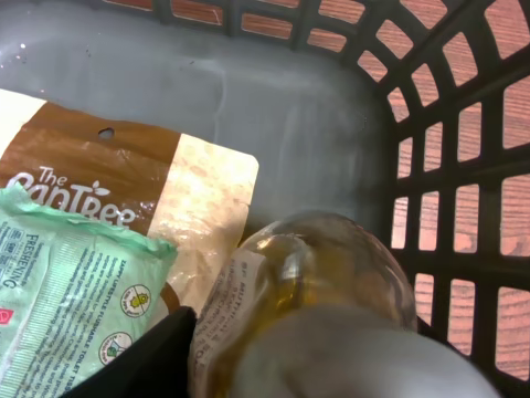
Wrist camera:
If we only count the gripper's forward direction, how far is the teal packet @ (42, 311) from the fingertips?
approximately 1.2 inches
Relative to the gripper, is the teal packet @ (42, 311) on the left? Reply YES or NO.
YES
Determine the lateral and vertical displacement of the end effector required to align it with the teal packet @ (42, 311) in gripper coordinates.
left: 3.6 inches, down: 1.0 inches
